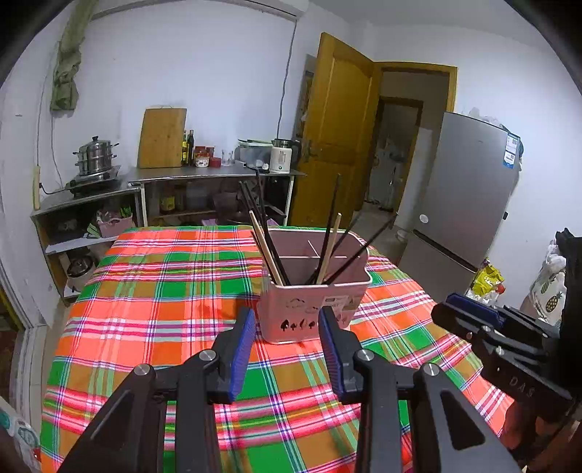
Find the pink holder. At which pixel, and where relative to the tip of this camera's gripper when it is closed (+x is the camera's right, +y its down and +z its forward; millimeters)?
(313, 291), offset (32, 11, 147)

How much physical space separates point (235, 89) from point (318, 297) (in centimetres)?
175.9

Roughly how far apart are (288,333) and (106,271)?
0.393 meters

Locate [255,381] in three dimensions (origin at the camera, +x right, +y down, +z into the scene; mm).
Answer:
(-42, 164, 254)

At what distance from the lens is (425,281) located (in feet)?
3.857

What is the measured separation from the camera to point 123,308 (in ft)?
0.961

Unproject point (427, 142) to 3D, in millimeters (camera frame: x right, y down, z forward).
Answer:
(1861, -1494, 2288)

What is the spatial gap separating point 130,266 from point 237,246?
0.269 m

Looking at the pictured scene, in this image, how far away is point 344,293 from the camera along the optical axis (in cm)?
29.6

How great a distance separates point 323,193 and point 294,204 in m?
0.329

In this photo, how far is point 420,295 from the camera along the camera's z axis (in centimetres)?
45.3

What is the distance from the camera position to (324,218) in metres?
2.075

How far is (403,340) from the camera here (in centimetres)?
34.0

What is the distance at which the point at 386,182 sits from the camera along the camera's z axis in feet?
12.341

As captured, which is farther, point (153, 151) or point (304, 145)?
point (304, 145)

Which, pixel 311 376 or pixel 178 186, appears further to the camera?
pixel 178 186

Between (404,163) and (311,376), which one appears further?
(404,163)

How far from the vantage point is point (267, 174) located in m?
1.374
